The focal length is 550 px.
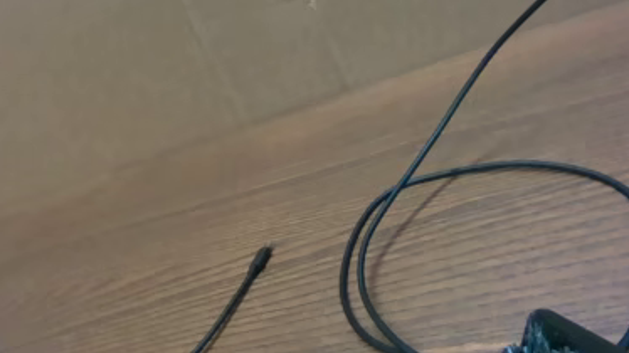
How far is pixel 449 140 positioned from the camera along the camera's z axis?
0.48 m

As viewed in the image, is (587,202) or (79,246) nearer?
(587,202)

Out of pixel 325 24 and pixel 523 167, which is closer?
pixel 523 167

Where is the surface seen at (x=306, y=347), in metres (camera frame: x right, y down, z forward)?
(-0.006, 0.107, 0.354)

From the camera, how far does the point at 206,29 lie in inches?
25.26

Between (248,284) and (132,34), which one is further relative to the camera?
(132,34)

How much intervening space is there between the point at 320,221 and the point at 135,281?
0.19 m

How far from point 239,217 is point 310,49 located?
23.0 cm

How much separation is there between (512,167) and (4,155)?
0.76 m

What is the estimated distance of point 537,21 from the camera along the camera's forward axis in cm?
57.2

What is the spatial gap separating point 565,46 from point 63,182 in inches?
28.04

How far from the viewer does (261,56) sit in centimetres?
64.8

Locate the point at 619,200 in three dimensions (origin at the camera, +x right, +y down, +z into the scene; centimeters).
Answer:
(18.1, 1.4, 34.7)

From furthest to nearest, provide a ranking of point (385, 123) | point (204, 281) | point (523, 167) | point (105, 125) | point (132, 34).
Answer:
point (105, 125)
point (132, 34)
point (385, 123)
point (204, 281)
point (523, 167)

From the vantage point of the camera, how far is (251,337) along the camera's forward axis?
38.1cm

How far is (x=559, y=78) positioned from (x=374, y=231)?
0.21 meters

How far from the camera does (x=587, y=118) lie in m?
0.42

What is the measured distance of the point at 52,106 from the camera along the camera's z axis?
2.463ft

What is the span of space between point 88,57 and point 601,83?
588 millimetres

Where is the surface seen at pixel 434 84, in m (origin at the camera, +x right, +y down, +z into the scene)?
(0.121, -0.095, 0.569)

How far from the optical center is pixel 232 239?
49.1cm

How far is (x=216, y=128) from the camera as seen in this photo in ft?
2.36

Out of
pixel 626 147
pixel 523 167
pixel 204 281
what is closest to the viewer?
pixel 626 147
